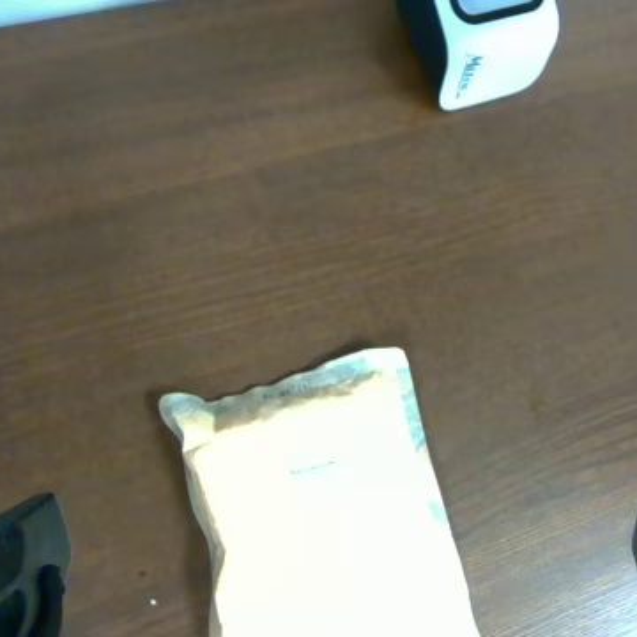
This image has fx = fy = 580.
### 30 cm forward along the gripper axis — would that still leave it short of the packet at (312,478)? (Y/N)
N

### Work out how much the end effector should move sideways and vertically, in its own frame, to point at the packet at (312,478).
Left by 2.4 cm, down by 15.3 cm

